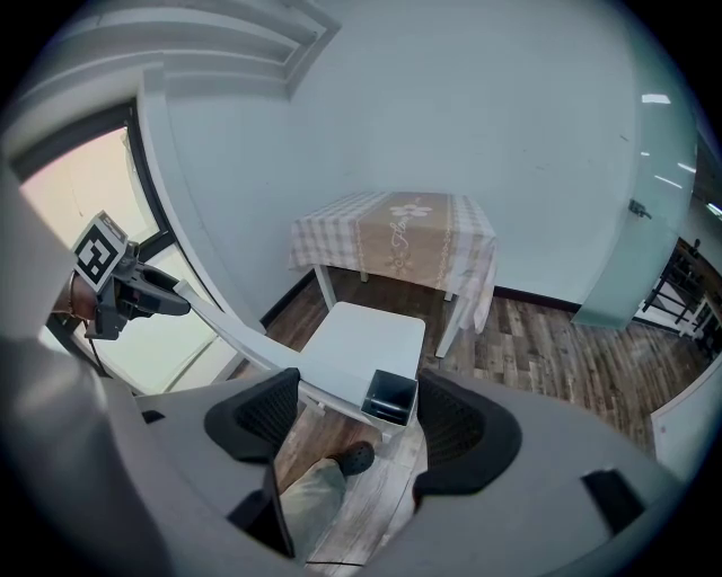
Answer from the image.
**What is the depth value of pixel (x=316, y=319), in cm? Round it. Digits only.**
124

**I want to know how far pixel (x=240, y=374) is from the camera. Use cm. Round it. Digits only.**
93

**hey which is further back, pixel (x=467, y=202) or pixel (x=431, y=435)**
pixel (x=467, y=202)

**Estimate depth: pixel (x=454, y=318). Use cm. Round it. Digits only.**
69

